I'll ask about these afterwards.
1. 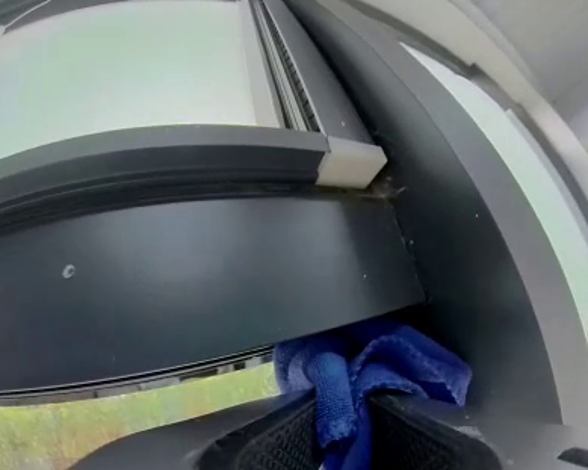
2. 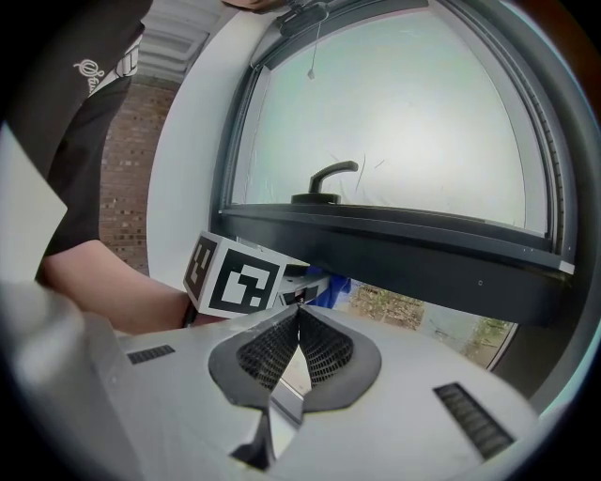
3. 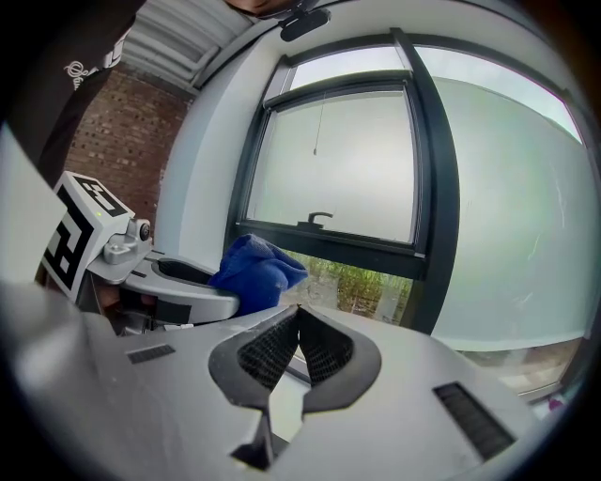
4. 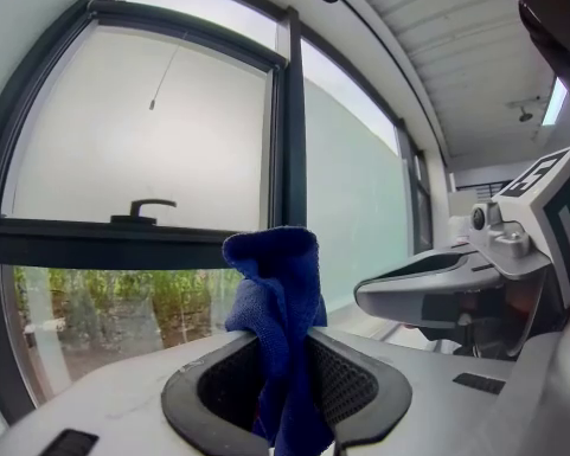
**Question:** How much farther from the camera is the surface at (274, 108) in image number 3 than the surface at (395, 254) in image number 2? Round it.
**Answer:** 0.45 metres.

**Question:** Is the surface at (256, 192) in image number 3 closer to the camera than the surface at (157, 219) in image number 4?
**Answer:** No.

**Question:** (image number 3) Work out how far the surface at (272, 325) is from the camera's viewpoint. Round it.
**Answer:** Approx. 0.08 metres.

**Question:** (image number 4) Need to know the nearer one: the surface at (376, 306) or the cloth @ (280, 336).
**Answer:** The cloth @ (280, 336).

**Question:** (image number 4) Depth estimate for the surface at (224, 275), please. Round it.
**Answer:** Approx. 0.54 metres.

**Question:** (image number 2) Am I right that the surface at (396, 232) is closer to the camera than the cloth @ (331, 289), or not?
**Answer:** Yes.

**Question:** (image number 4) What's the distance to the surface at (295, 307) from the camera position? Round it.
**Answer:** Approx. 0.09 metres.

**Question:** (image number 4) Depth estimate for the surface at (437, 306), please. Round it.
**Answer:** Approx. 0.09 metres.

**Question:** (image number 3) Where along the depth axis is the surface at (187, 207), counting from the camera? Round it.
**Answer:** Approx. 0.52 metres.

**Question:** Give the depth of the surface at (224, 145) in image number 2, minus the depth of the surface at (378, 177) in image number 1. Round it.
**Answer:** 0.35 metres.

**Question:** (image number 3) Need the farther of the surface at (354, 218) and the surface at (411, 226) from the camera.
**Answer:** The surface at (354, 218).

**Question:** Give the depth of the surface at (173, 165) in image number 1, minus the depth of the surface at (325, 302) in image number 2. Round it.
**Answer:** -0.14 metres.

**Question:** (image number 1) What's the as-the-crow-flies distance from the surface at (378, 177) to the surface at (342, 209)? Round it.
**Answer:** Approx. 0.04 metres.

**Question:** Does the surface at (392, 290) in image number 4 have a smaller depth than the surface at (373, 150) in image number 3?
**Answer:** Yes.

